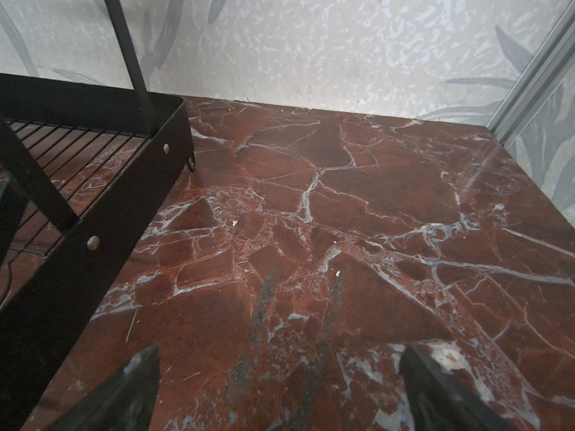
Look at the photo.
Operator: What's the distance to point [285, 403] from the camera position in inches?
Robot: 5.6 inches
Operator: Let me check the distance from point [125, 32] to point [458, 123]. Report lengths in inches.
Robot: 17.4 inches
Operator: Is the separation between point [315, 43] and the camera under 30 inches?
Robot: Yes
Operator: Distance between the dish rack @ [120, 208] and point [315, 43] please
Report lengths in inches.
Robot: 13.8 inches
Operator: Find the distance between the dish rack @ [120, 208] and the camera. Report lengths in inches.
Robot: 6.4 inches
